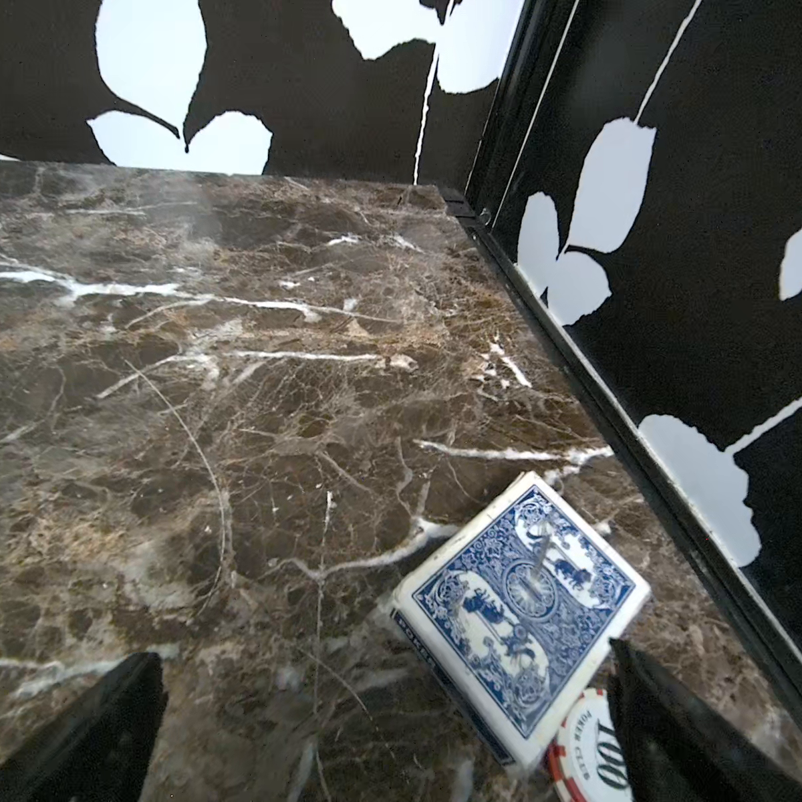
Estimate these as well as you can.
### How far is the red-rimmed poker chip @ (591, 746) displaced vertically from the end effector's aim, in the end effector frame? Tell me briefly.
Target offset 79 millimeters down.

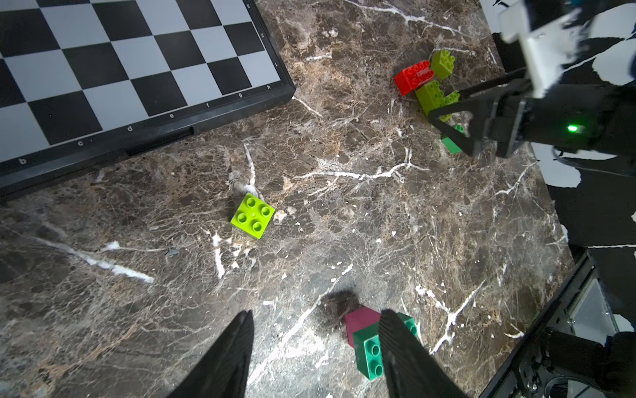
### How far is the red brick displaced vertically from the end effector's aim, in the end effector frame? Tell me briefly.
Target offset 82 millimeters up.

